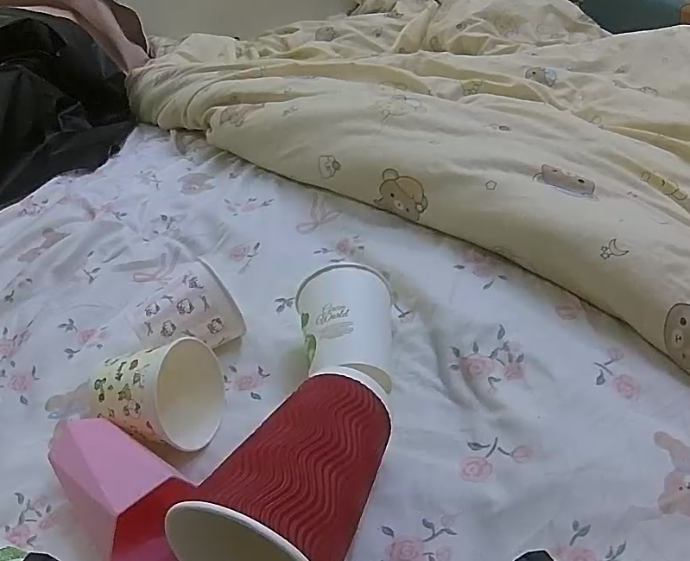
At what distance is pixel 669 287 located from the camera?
13.02 inches

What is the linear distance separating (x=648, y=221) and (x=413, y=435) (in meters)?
0.261

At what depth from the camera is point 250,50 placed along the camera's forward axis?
1.112 metres

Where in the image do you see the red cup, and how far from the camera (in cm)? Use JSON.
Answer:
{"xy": [288, 497], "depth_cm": 20.9}

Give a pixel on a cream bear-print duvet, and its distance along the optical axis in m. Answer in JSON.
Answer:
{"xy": [655, 160], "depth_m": 0.487}

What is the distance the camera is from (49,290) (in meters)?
0.479

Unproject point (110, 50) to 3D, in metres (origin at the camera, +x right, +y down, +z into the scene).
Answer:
(-0.517, -0.570, 1.082)

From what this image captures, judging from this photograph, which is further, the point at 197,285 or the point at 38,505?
the point at 197,285

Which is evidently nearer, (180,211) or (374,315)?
(374,315)

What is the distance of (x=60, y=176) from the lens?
2.364 feet

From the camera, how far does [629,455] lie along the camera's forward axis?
0.921ft

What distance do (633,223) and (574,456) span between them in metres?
0.199

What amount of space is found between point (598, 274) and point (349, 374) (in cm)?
20.9

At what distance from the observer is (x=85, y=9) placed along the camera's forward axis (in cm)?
106.0

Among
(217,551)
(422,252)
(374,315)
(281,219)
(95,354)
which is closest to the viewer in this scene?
(217,551)

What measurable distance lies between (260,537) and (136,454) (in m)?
0.106

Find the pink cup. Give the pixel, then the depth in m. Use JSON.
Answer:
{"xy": [115, 493], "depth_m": 0.228}

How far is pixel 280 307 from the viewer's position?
1.455 ft

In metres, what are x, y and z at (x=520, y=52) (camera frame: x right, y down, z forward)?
(0.321, -0.430, 0.877)

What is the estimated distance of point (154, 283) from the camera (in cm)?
47.7
